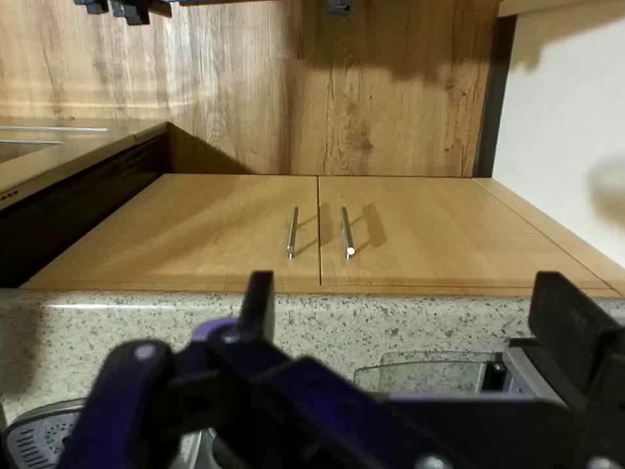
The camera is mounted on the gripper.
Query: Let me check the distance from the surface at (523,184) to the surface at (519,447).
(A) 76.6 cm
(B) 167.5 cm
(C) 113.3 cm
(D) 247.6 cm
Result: C
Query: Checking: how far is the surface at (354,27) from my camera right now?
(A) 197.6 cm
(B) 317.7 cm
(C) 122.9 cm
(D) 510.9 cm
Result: C
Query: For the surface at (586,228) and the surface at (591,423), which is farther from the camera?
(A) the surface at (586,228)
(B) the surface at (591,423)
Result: A
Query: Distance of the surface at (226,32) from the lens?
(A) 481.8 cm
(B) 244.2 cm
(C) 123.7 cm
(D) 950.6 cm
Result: C
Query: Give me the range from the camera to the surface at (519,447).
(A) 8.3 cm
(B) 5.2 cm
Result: A
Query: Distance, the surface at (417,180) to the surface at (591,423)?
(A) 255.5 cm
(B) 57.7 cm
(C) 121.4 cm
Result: C
